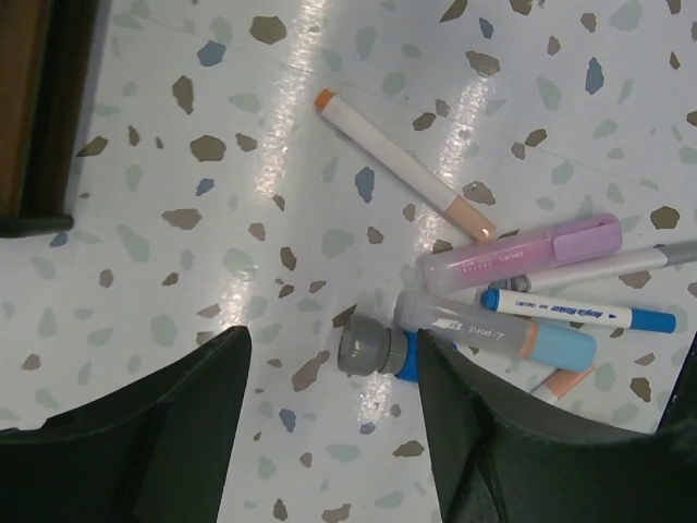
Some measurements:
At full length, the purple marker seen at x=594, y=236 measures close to 114 millimeters.
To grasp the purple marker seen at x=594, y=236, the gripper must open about 22 millimeters.
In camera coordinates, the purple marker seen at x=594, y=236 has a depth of 239 millimeters.
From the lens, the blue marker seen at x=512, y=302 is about 246 millimeters away.
